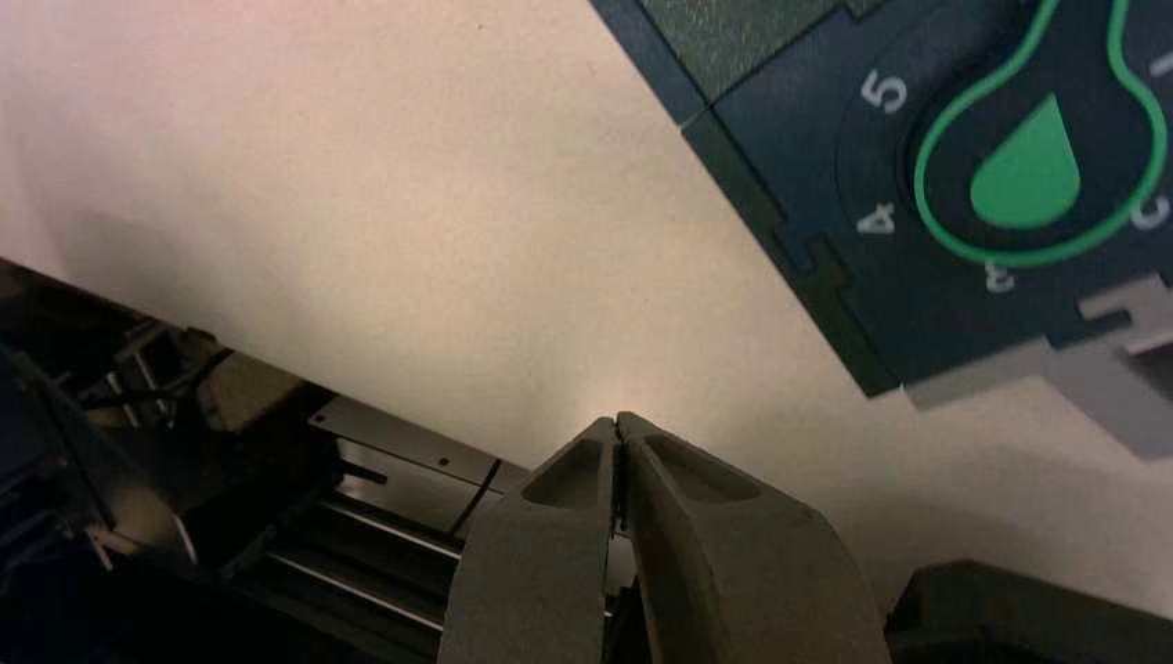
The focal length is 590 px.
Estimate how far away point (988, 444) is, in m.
0.264
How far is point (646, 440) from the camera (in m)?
0.118
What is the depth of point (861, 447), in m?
0.288
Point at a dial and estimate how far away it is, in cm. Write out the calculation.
Location: (1031, 173)
Edges: (984, 74), (1130, 213)
Size in the image = sqrt((1130 - 984)^2 + (213 - 74)^2) = 202 px
Real size: about 4.0 cm
Distance from the camera = focal length * real size / size in the image = 590 * 4.0 / 202 = 11.7 cm
